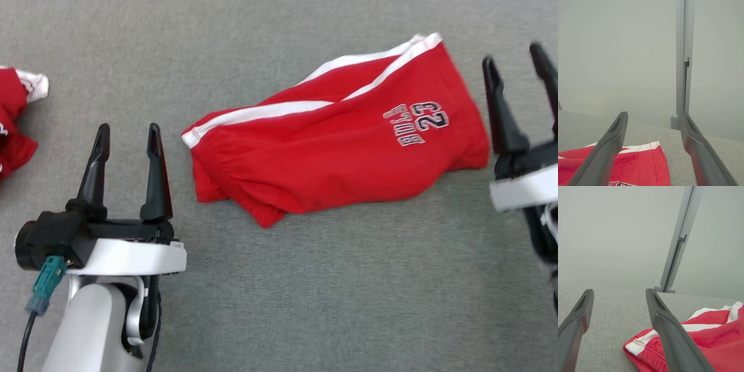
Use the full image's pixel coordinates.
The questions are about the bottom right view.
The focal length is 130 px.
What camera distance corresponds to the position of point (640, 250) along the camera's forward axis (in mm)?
631

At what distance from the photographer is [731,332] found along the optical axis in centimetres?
23.1

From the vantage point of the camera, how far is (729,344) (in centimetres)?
18.1

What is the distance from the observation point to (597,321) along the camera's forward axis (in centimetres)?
22.7

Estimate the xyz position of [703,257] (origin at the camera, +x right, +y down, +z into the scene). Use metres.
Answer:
(0.246, -0.099, 0.689)

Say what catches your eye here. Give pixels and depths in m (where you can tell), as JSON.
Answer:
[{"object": "grey upright post", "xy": [679, 239], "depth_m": 0.651}, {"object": "garment", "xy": [733, 342]}]

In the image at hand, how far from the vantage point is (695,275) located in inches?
28.52

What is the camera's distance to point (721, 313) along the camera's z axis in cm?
29.4

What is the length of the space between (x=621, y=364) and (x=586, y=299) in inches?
5.24

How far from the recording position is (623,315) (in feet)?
0.853

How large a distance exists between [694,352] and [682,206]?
2.066 ft

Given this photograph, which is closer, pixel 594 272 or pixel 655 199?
pixel 655 199

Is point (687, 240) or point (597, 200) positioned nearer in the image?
point (597, 200)

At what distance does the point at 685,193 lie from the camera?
56.6 centimetres

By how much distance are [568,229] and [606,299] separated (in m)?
0.432

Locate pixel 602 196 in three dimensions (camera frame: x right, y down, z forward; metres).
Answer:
(-0.193, -0.332, 0.507)

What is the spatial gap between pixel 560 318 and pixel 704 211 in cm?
64.6

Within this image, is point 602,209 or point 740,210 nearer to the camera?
point 602,209
